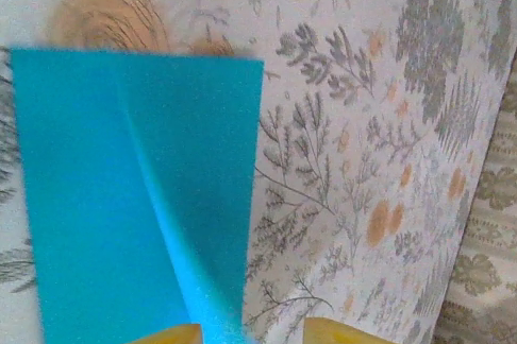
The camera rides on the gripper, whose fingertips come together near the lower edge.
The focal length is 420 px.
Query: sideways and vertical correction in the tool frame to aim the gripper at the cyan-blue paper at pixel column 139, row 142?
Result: The gripper should go 3.8 cm left and 2.5 cm up.
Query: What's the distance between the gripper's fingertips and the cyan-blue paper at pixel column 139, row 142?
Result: It measures 7.8 cm.
